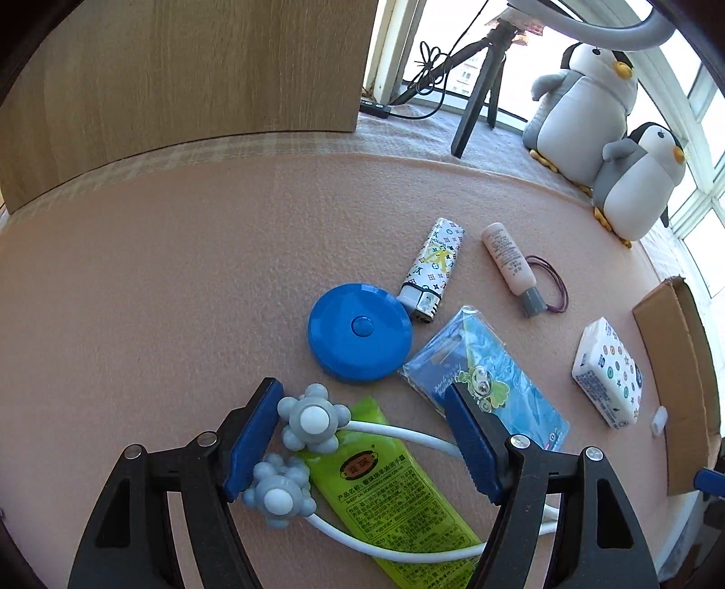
Input: How far away from the viewer does the spot at (x=368, y=539) sit?
Output: ~3.4 inches
Input: Camera distance of the spot at (x=318, y=505)?
Output: ~3.9 inches
Input: In the actual world, the spot at (x=460, y=99) is how far from the spot at (x=151, y=442)?
Output: ~21.3 inches
